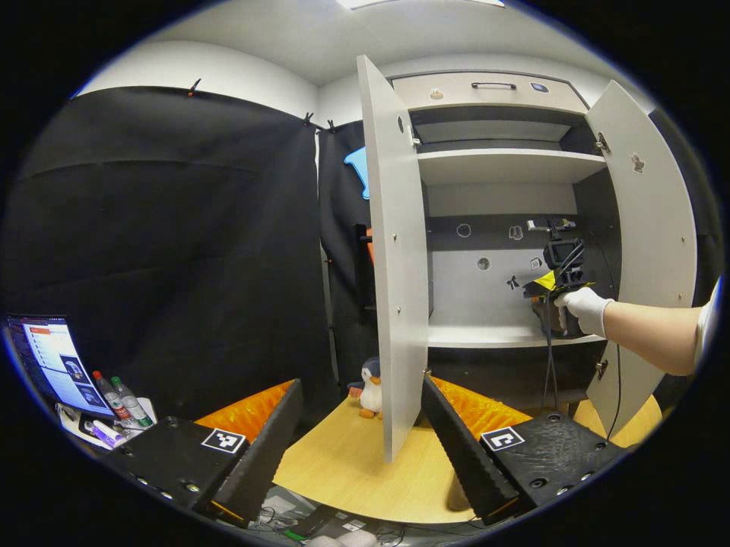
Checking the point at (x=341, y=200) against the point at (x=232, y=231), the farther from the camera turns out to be the point at (x=341, y=200).
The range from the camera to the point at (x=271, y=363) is eighty-eight centimetres.
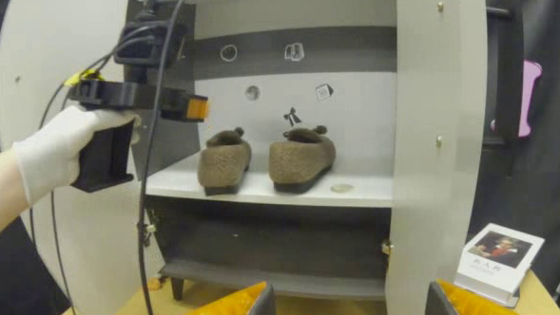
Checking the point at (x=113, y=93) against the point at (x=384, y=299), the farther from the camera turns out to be the point at (x=384, y=299).
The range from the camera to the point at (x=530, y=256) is forty-six centimetres.
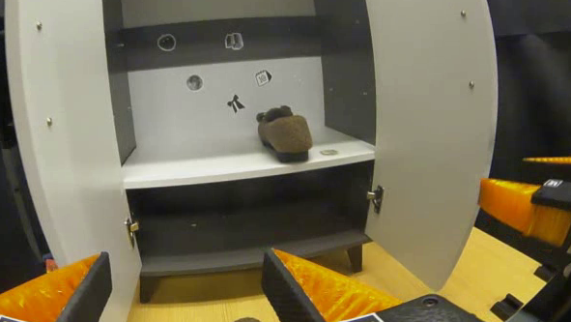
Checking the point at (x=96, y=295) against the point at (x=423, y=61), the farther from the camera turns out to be the point at (x=423, y=61).
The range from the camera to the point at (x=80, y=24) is twenty-seven centimetres.
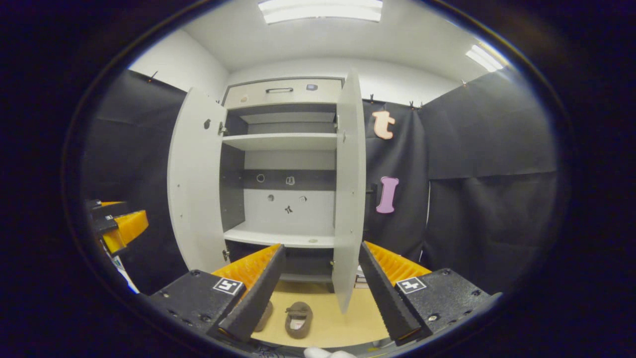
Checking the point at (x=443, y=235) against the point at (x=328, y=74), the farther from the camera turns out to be the point at (x=328, y=74).
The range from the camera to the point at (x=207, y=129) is forty-four centimetres.
